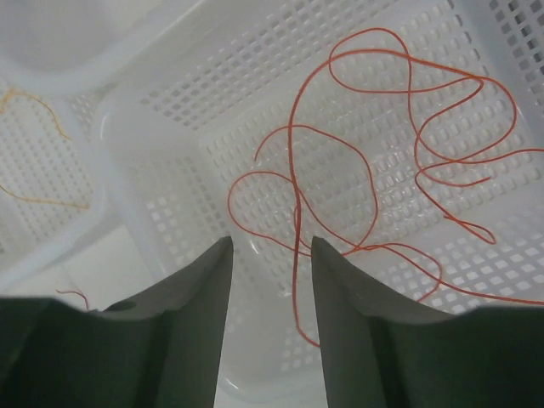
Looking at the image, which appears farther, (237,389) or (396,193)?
(396,193)

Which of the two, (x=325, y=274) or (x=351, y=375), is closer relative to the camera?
(x=351, y=375)

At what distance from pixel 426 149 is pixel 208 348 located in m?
0.279

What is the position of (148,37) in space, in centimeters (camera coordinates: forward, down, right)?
(21.0, -10.6, -8.1)

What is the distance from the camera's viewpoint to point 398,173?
31.1 cm

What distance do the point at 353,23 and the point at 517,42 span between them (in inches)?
5.20

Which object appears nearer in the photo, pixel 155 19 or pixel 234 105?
pixel 155 19

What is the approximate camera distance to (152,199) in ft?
0.907

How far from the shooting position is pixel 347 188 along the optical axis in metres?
0.324

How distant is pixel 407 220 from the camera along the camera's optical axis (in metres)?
0.310

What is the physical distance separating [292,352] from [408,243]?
0.468 feet

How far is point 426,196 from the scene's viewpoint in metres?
0.306

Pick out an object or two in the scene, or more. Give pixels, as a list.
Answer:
- loose orange-red cable (296, 195)

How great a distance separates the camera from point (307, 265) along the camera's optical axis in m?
0.338

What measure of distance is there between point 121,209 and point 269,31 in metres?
0.184

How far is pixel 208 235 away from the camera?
31.0cm

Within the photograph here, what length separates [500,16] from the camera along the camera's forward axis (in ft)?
0.877

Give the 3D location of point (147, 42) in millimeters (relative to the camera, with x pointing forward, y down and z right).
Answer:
(211, -103, -82)
